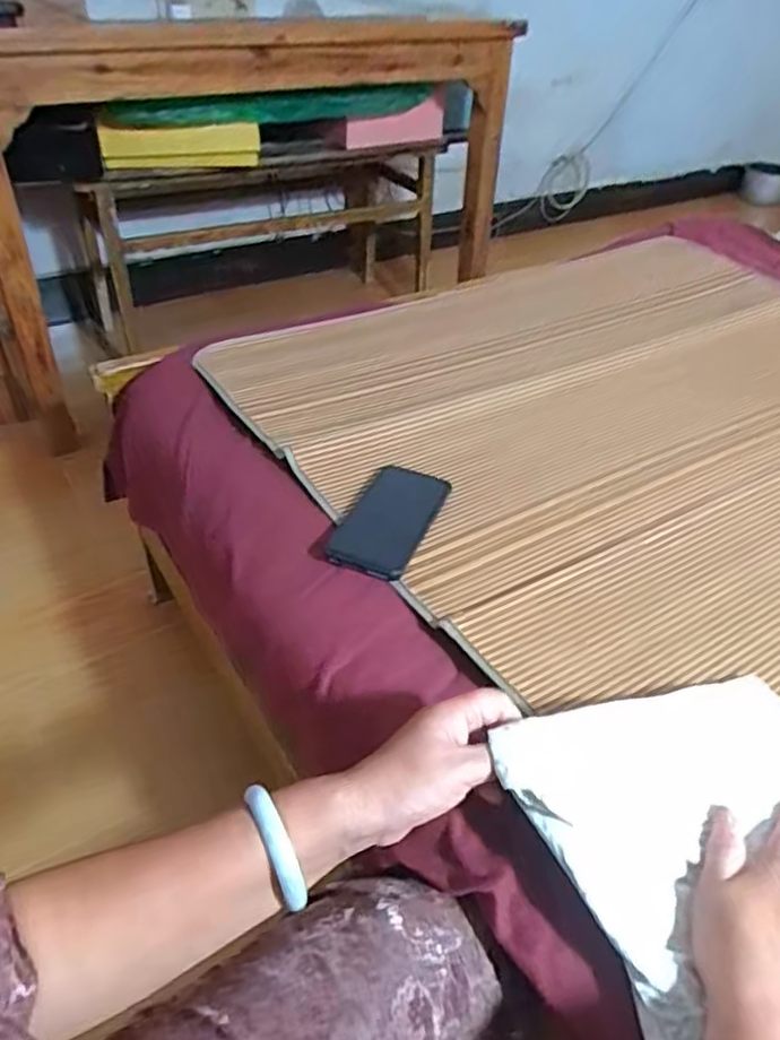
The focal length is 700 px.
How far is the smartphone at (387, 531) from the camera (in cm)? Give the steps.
Edges: (415, 471), (355, 570)
Physical size across the view ≈ 11.7 cm
Apparent size = √((415 − 355)² + (570 − 471)²) = 116 px
Distance from the camera = focal length × physical size / apparent size = 700 × 11.7 / 116 = 70.6 cm
